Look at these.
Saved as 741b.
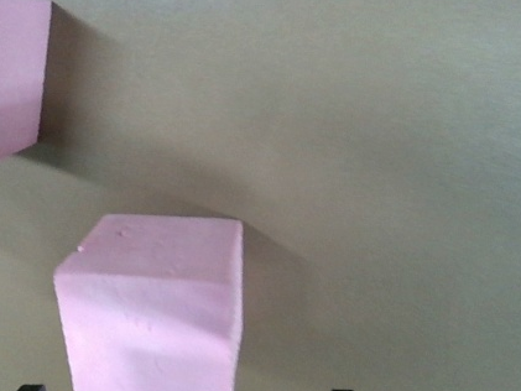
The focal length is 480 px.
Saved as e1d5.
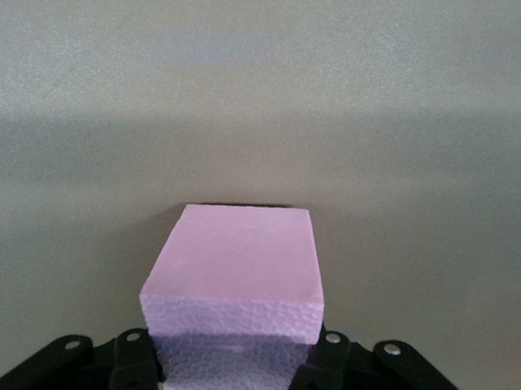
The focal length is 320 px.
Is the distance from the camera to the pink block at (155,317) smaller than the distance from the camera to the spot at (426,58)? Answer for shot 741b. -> yes
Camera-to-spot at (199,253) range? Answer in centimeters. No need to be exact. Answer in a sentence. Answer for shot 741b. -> From the lens, the spot at (199,253) is about 18 centimetres away.
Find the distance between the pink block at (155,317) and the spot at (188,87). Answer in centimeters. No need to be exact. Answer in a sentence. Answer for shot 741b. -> The pink block at (155,317) and the spot at (188,87) are 9 centimetres apart.
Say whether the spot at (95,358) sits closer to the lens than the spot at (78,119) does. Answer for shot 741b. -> yes
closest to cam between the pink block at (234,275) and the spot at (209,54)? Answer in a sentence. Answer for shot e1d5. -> Between the pink block at (234,275) and the spot at (209,54), the one that comes first in depth is the pink block at (234,275).
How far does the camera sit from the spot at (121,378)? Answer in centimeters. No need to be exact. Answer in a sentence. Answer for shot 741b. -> The spot at (121,378) lies at roughly 17 centimetres from the camera.
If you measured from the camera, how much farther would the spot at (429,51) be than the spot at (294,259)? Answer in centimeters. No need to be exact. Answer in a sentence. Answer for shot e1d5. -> Depth-wise, the spot at (429,51) exceeds the spot at (294,259) by 3 centimetres.
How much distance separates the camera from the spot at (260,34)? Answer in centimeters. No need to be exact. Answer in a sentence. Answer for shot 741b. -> The camera is separated from the spot at (260,34) by 19 centimetres.
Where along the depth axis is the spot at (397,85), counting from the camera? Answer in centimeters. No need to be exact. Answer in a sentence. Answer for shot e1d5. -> The spot at (397,85) sits 15 centimetres from the camera.
